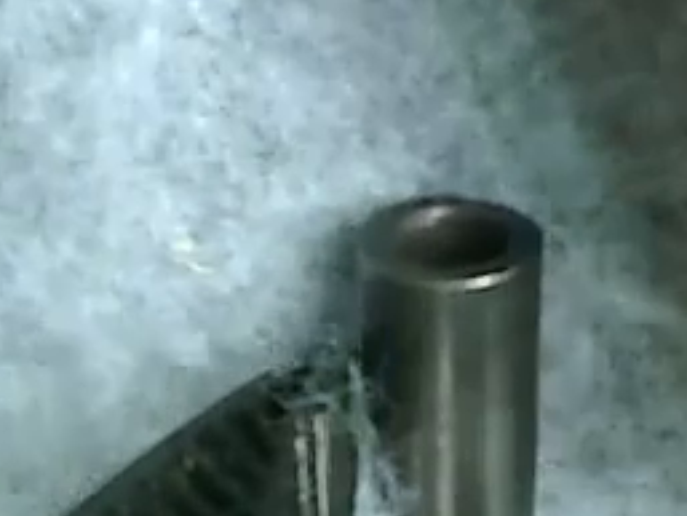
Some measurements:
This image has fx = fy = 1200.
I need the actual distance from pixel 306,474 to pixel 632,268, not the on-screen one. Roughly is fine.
4 cm
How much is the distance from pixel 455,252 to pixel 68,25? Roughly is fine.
4 cm
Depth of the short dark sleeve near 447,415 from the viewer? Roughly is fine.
11 cm
